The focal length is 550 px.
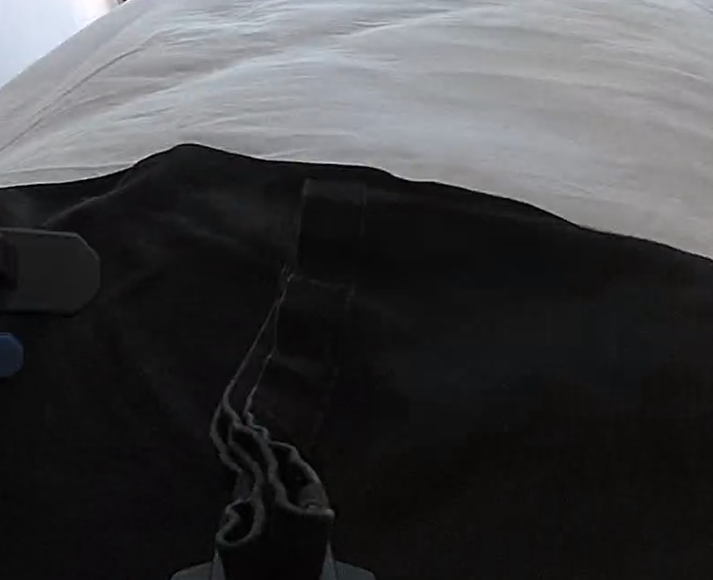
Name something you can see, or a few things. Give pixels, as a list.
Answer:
- bunched leg hems [266,475]

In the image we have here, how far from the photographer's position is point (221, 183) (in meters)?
0.226

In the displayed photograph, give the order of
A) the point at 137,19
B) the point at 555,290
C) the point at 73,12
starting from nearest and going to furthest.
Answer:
the point at 555,290 → the point at 137,19 → the point at 73,12

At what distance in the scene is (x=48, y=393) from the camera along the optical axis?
15.9 cm

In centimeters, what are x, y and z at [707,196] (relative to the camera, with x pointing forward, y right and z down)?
(24.0, 18.2, -5.5)

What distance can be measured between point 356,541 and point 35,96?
17.17 inches

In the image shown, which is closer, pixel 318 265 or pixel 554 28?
pixel 318 265

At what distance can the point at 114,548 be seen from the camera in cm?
12.3

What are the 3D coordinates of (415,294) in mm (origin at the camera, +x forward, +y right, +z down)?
(177, 19, 1)

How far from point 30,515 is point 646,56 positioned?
49.4 cm

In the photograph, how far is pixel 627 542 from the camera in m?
0.120

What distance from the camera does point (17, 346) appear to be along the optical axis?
0.168m

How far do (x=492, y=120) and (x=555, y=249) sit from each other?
0.414 feet

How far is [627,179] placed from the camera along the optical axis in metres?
0.245

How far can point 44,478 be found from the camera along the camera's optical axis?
13.7 cm

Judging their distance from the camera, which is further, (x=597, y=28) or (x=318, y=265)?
(x=597, y=28)

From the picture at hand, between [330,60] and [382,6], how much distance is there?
14.7cm

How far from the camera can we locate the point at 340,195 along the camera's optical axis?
0.650 ft
